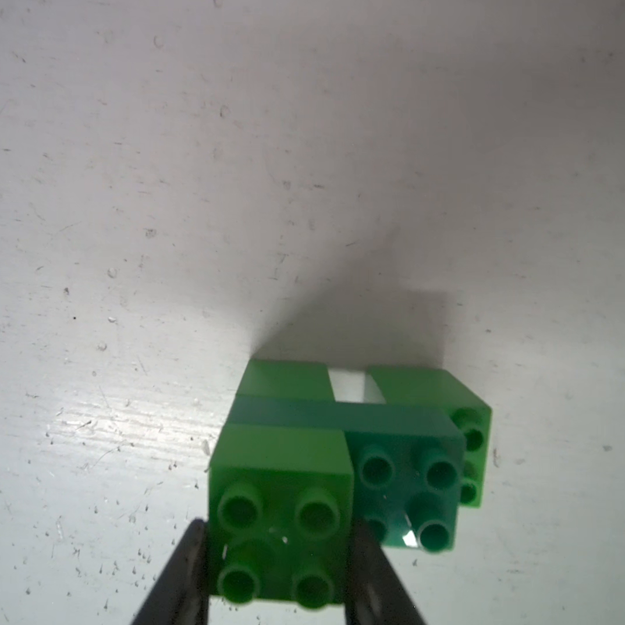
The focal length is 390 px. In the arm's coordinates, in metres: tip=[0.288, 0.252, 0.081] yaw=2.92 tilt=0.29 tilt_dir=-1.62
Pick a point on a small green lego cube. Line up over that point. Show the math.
Small green lego cube: pixel (281, 472)
Going straight down, the gripper lands at: (279, 537)
Gap right in the image ~ 0.000 m
Gap up in the image ~ 0.021 m
Image right, in the arm's axes = (cos(yaw), sin(yaw)) = (cos(2.92), sin(2.92)) = (-0.976, 0.220)
Image up, in the arm's axes = (-sin(yaw), cos(yaw)) = (-0.220, -0.976)
Move = gap right * image right + gap up * image up = 0.000 * (-0.976, 0.220) + 0.021 * (-0.220, -0.976) = (-0.005, -0.020) m
Target = tip + move = (0.288, 0.252) + (-0.005, -0.020) = (0.283, 0.232) m
Length of the move = sqrt((-0.005)**2 + (-0.020)**2) = 0.021 m
Already lined up (within 0.02 m)? 0.021 >= 0.02, so no
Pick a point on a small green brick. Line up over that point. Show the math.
Small green brick: pixel (286, 372)
Going straight down, the gripper lands at: (279, 537)
Gap right in the image ~ 0.000 m
Gap up in the image ~ 0.020 m
Image right, in the arm's axes = (cos(yaw), sin(yaw)) = (cos(2.92), sin(2.92)) = (-0.976, 0.220)
Image up, in the arm's axes = (-sin(yaw), cos(yaw)) = (-0.220, -0.976)
Move = gap right * image right + gap up * image up = 0.000 * (-0.976, 0.220) + 0.020 * (-0.220, -0.976) = (-0.004, -0.020) m
Target = tip + move = (0.288, 0.252) + (-0.004, -0.020) = (0.284, 0.232) m
Length of the move = sqrt((-0.004)**2 + (-0.020)**2) = 0.02040 m
Already lined up (within 0.02 m)? 0.02040 >= 0.02, so no
